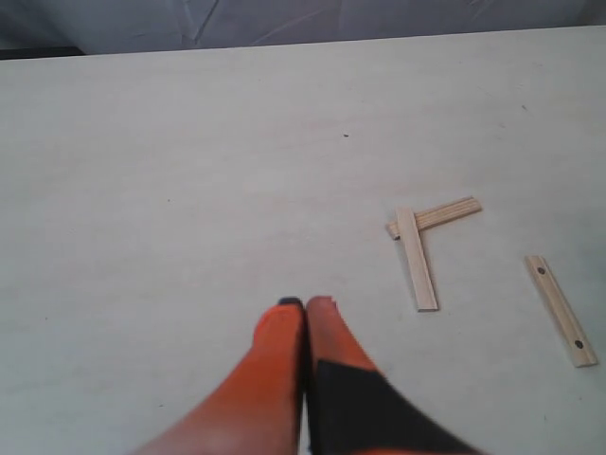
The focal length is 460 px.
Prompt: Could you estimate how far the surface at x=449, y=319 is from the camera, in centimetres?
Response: Maybe 42.4 centimetres.

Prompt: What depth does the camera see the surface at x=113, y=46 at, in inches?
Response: 31.3 inches or so.

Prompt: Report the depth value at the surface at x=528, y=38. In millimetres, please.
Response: Approximately 755 millimetres.

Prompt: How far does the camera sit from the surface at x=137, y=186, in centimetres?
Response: It's about 48.5 centimetres away.

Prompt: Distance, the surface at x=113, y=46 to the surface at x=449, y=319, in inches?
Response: I'd say 27.2 inches.

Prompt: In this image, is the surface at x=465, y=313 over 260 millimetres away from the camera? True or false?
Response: true

